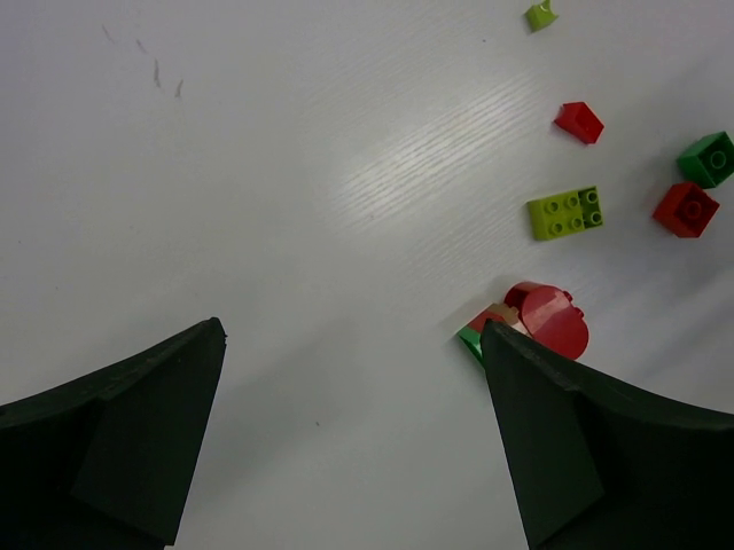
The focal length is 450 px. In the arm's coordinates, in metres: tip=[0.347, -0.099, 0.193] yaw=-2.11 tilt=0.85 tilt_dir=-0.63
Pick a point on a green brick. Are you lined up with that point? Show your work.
Green brick: pixel (562, 214)
Going straight down, the gripper lands at: (335, 295)
Error right in the picture ≈ 0.169 m
Error up in the picture ≈ 0.059 m
Picture right, in the arm's axes = (cos(yaw), sin(yaw)) = (cos(-2.11), sin(-2.11)) = (-0.513, -0.858)
Picture up, in the arm's axes = (-sin(yaw), cos(yaw)) = (0.858, -0.513)
Move = error right × picture right + error up × picture up = 0.169 × (-0.513, -0.858) + 0.059 × (0.858, -0.513) = (-0.036, -0.175) m
Goal = tip + move = (0.347, -0.099) + (-0.036, -0.175) = (0.311, -0.274) m
Length of the move = √((-0.036)² + (-0.175)²) = 0.179 m
Lined up (within 0.02 m)? 0.179 ≥ 0.02, so no
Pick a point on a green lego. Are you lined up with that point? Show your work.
Green lego: pixel (707, 160)
Going straight down, the gripper lands at: (335, 295)
Error right in the picture ≈ 0.289 m
Error up in the picture ≈ 0.102 m
Picture right, in the arm's axes = (cos(yaw), sin(yaw)) = (cos(-2.11), sin(-2.11)) = (-0.513, -0.858)
Picture up, in the arm's axes = (-sin(yaw), cos(yaw)) = (0.858, -0.513)
Move = error right × picture right + error up × picture up = 0.289 × (-0.513, -0.858) + 0.102 × (0.858, -0.513) = (-0.061, -0.300) m
Goal = tip + move = (0.347, -0.099) + (-0.061, -0.300) = (0.286, -0.399) m
Length of the move = √((-0.061)² + (-0.300)²) = 0.306 m
Lined up (within 0.02 m)? 0.306 ≥ 0.02, so no
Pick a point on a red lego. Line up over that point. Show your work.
Red lego: pixel (686, 209)
Going straight down, the gripper lands at: (335, 295)
Error right in the picture ≈ 0.270 m
Error up in the picture ≈ 0.063 m
Picture right, in the arm's axes = (cos(yaw), sin(yaw)) = (cos(-2.11), sin(-2.11)) = (-0.513, -0.858)
Picture up, in the arm's axes = (-sin(yaw), cos(yaw)) = (0.858, -0.513)
Move = error right × picture right + error up × picture up = 0.270 × (-0.513, -0.858) + 0.063 × (0.858, -0.513) = (-0.084, -0.264) m
Goal = tip + move = (0.347, -0.099) + (-0.084, -0.264) = (0.263, -0.363) m
Length of the move = √((-0.084)² + (-0.264)²) = 0.277 m
Lined up to begin with (within 0.02 m)? 0.277 ≥ 0.02, so no
